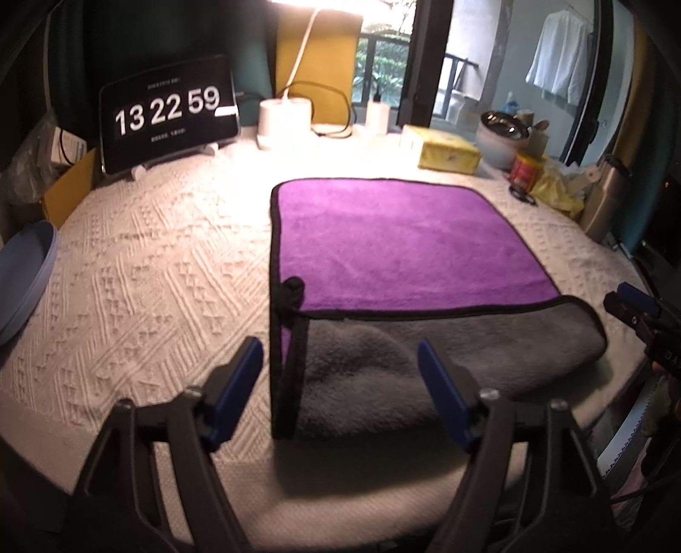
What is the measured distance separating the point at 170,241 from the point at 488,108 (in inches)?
100.12

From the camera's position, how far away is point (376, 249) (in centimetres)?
22.9

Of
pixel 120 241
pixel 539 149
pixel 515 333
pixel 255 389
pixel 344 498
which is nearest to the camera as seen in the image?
pixel 344 498

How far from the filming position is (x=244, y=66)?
33.2 centimetres

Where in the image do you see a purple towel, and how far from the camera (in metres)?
(396, 242), 0.239 metres

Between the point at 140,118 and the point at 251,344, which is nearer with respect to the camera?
the point at 251,344

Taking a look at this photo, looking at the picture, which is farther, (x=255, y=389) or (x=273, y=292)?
(x=273, y=292)

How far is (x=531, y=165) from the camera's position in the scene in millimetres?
360

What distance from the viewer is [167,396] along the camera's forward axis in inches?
4.93

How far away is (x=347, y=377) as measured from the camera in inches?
5.20

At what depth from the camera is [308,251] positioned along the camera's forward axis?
0.724ft

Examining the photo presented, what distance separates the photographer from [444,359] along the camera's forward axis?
0.300ft

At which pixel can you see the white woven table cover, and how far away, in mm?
[149, 276], 185 mm

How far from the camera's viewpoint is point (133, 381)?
124 mm

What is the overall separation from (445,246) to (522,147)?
374mm

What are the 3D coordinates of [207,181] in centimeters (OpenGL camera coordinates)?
(-17.3, 12.3, -29.9)

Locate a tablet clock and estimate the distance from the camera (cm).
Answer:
(168, 112), 30.1 cm

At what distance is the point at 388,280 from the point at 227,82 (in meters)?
0.43

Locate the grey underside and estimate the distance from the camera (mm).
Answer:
[383,376], 137 mm

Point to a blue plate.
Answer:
(25,276)

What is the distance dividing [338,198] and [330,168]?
0.303 ft

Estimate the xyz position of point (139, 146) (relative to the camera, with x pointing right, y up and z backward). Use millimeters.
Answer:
(-321, 209, -293)
